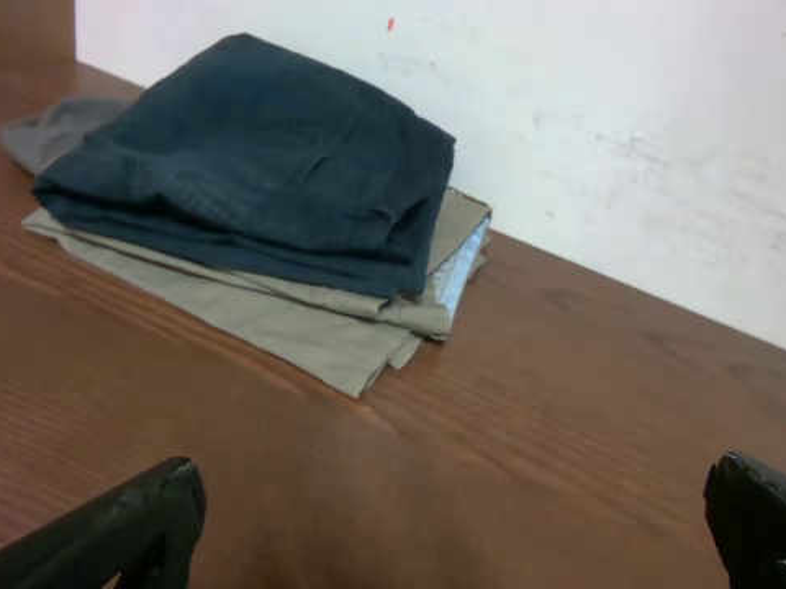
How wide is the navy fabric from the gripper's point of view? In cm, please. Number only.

24.9

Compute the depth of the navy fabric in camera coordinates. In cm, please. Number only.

41.0

